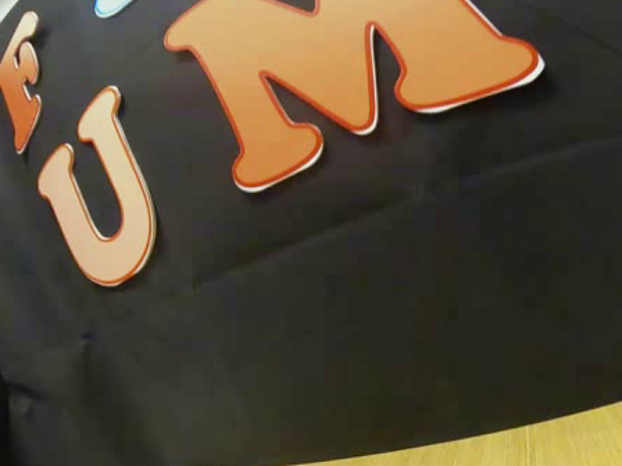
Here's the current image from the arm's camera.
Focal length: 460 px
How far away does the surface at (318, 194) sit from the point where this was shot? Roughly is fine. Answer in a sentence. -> I'd say 489 millimeters.
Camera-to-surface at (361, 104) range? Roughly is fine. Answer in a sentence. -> It's 454 millimeters away.
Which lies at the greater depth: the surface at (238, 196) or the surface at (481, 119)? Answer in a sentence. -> The surface at (238, 196), it's more distant.
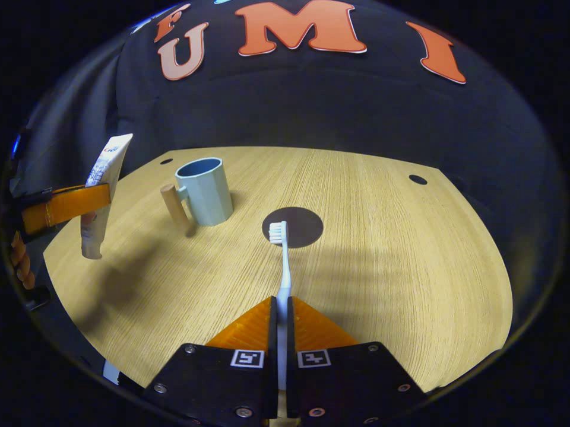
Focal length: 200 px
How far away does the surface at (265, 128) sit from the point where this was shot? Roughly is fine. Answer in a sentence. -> I'd say 568 millimeters.
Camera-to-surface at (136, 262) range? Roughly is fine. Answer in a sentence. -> It's 232 millimeters away.
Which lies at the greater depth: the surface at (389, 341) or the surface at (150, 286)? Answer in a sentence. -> The surface at (150, 286), it's more distant.
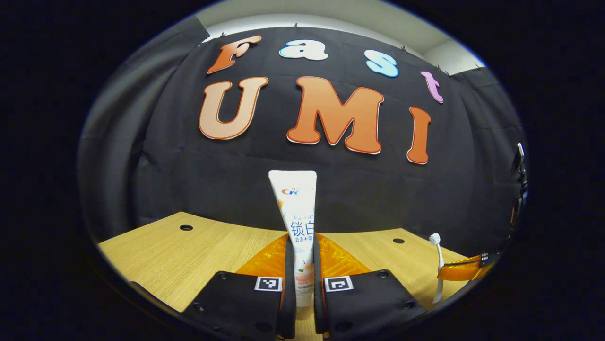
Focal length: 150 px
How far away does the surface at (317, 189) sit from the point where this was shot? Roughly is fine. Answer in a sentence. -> I'd say 565 millimeters.
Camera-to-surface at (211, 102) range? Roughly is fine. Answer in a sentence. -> It's 500 millimeters away.
